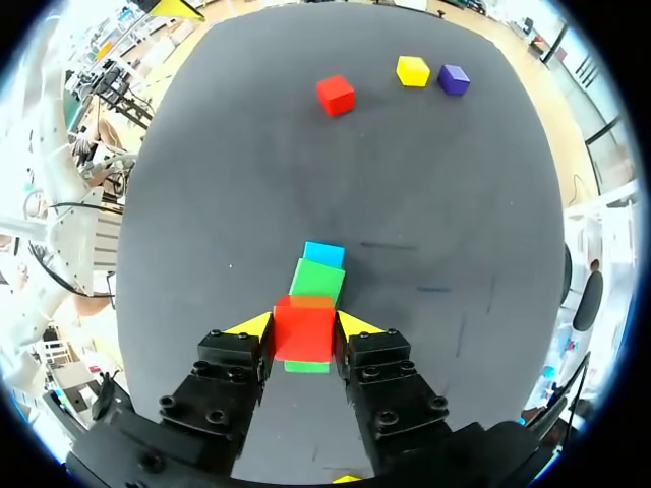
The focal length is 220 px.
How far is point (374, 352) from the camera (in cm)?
6.3
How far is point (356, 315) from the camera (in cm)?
18.0
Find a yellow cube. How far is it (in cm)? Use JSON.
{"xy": [412, 70], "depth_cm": 17.1}
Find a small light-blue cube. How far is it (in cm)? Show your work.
Pixel: (327, 254)
Edges: (304, 251), (343, 258)
Span in pixels = √((343 - 304)² + (258 - 251)²) = 40 px
Physical span ≈ 3.0 cm
Distance from the camera = focal length × physical span / span in pixels = 220 × 3.0 / 40 = 16.5 cm
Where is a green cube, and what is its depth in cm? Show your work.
Pixel: (315, 279)
Edges: (294, 275), (339, 288)
Span in pixels = √((339 - 294)² + (288 - 275)²) = 47 px
Physical span ≈ 2.9 cm
Distance from the camera = focal length × physical span / span in pixels = 220 × 2.9 / 47 = 13.6 cm
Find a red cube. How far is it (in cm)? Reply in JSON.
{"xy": [336, 94], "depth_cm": 17.5}
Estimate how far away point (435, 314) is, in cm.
16.9
